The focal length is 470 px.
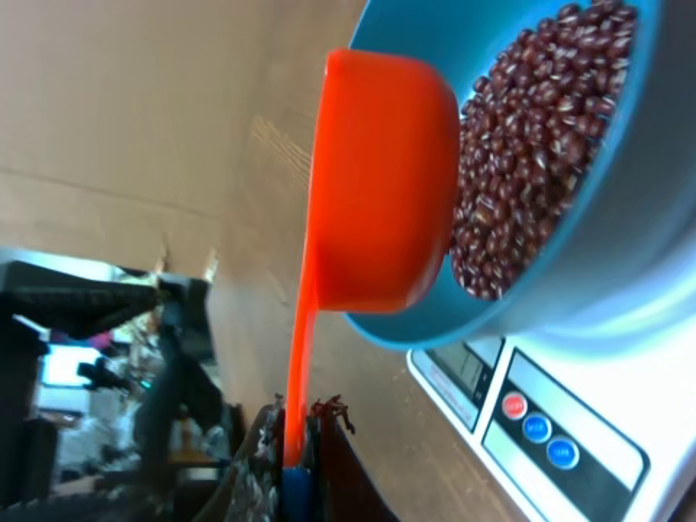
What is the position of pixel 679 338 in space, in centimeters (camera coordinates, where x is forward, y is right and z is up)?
(15.8, 10.5, -2.5)

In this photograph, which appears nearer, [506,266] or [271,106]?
[506,266]

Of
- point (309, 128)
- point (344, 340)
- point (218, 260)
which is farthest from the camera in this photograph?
point (218, 260)

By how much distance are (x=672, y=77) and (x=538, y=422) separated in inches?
5.78

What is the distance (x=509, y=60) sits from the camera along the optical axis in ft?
0.702

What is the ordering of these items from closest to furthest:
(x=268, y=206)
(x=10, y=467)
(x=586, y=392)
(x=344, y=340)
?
(x=586, y=392) < (x=10, y=467) < (x=344, y=340) < (x=268, y=206)

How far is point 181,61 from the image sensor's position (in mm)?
807

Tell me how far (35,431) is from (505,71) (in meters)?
0.290

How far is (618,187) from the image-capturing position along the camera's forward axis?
0.106m

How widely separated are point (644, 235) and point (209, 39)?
2.757ft

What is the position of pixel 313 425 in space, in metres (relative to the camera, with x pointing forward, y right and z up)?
(0.081, -0.006, -0.028)

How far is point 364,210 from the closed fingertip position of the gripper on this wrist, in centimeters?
4.6

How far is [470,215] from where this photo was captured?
21.6cm

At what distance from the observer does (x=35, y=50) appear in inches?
28.54

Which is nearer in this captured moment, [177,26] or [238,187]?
[177,26]

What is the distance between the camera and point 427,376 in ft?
0.919

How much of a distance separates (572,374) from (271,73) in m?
0.749

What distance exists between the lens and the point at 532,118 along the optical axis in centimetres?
19.4

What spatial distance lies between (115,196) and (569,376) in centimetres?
89.7

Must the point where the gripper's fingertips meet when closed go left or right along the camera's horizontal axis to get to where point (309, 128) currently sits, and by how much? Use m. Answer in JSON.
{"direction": "left", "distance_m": 0.040}

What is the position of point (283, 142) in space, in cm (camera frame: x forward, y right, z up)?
(67.6, -9.4, 17.1)

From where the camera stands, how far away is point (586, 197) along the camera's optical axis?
0.102 metres

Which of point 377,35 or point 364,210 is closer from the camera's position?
point 364,210

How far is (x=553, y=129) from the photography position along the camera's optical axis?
18.5 cm

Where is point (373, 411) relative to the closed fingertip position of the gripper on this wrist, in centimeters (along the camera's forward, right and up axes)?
(25.8, 2.6, -7.7)

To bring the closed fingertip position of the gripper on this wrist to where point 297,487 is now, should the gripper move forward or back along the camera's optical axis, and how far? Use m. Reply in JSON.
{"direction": "back", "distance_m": 0.028}

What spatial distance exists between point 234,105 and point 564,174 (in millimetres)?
801
